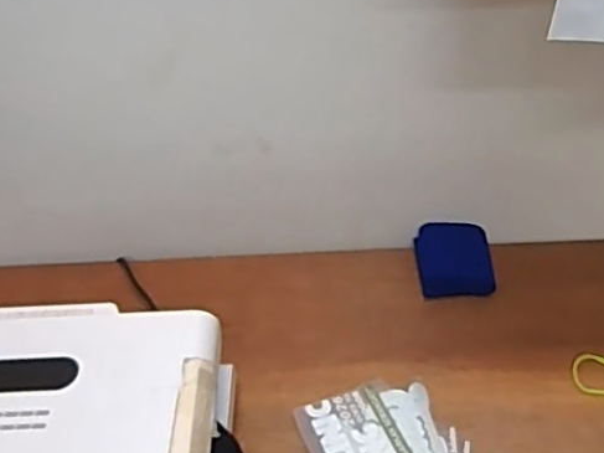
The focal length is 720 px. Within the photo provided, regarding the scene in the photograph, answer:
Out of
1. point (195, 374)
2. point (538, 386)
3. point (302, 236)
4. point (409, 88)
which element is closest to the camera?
point (195, 374)

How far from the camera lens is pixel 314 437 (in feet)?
2.99

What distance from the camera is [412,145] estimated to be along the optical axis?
1.09 m

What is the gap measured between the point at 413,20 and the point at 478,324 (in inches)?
17.35

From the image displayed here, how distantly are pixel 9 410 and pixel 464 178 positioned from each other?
70.5 centimetres

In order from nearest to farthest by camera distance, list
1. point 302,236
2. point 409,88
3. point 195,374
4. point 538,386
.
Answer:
point 195,374 → point 538,386 → point 409,88 → point 302,236

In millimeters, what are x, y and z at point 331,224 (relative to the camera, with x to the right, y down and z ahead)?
(49, -4, 1156)

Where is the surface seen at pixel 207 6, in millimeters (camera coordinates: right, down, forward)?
(-128, -299, 992)

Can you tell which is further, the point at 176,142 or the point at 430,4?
the point at 176,142

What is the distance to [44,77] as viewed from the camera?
1.04 metres

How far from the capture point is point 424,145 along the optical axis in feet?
3.58

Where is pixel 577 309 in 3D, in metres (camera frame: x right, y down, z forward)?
(0.396, 0.119, 1.015)

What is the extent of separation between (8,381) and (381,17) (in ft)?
2.19

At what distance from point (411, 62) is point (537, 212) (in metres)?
0.31

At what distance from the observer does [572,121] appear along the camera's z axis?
1.02 m

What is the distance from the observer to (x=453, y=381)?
95.9cm

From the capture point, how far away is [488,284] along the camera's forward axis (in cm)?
105.6

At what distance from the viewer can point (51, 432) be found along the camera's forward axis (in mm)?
763

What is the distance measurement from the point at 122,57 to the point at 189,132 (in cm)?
14.4

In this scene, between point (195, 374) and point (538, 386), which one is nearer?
point (195, 374)

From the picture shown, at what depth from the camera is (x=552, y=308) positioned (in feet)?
3.36

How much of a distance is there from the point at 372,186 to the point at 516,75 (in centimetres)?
27.3

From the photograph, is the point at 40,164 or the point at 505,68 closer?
the point at 505,68
